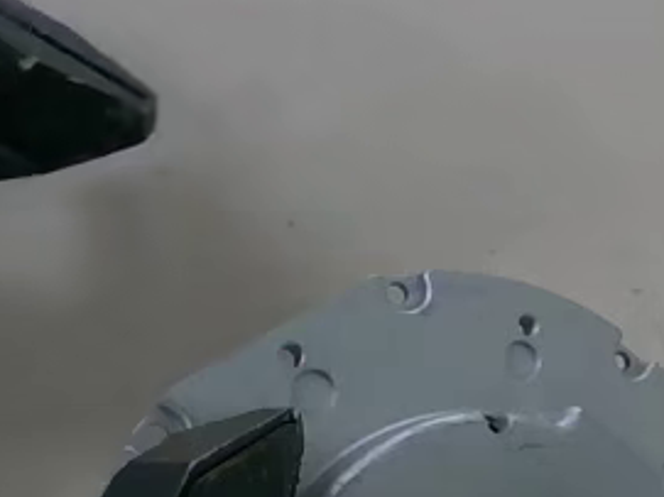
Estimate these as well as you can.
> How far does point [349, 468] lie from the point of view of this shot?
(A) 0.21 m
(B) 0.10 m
(B)
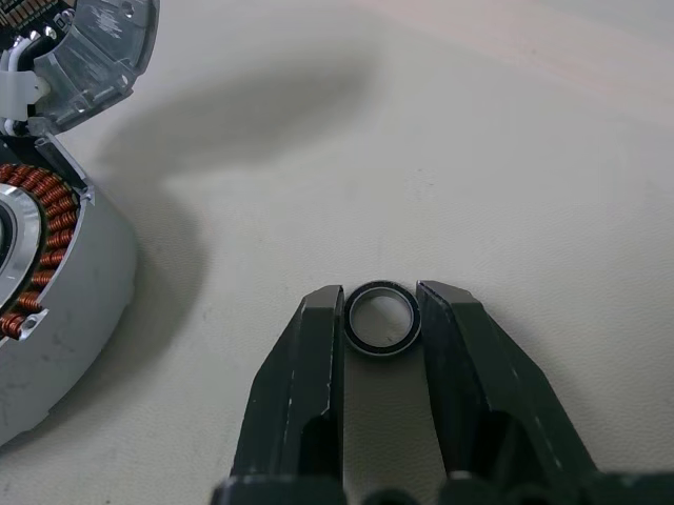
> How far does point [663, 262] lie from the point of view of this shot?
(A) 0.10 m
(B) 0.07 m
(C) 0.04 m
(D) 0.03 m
(A)
